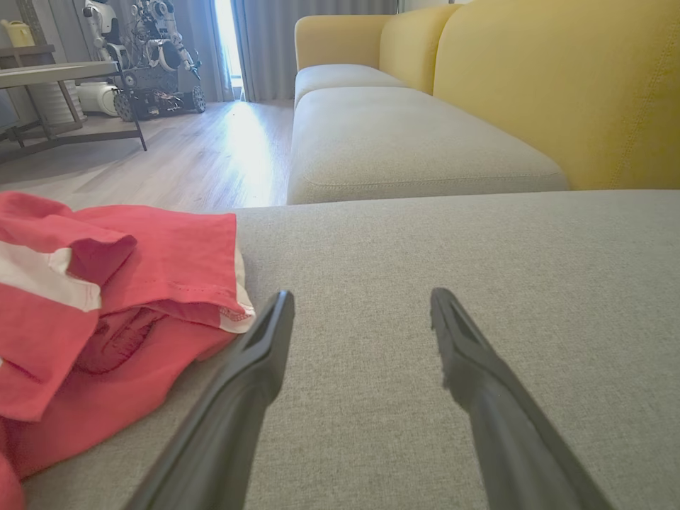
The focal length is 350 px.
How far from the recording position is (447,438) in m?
0.184

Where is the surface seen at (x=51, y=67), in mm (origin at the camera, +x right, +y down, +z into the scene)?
(-1416, -921, 1736)

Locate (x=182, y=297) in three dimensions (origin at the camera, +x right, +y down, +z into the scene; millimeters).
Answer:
(-95, 26, 213)

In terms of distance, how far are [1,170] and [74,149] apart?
0.393 meters

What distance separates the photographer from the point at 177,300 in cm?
20.8

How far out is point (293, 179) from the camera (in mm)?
720

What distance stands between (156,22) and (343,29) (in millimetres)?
1554

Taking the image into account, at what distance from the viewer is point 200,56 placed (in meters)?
3.324

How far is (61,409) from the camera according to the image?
0.192 meters

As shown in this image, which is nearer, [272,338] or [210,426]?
[210,426]

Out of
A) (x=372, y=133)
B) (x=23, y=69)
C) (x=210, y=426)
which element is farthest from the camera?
(x=23, y=69)

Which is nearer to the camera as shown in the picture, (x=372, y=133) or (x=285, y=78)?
(x=372, y=133)

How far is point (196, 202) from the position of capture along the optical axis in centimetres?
144.4

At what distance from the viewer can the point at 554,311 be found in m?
0.253

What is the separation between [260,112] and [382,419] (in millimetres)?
3225

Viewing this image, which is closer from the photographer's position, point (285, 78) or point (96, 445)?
point (96, 445)

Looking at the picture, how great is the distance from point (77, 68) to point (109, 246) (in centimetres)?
210.6

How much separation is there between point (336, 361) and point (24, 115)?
3.141 m

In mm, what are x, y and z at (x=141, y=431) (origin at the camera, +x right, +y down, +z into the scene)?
(-115, 102, 199)

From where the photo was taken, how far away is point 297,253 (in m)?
0.346

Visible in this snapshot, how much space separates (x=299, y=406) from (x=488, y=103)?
112.7 centimetres

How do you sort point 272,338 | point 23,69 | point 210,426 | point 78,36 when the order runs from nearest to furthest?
1. point 210,426
2. point 272,338
3. point 23,69
4. point 78,36

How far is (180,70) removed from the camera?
9.981ft
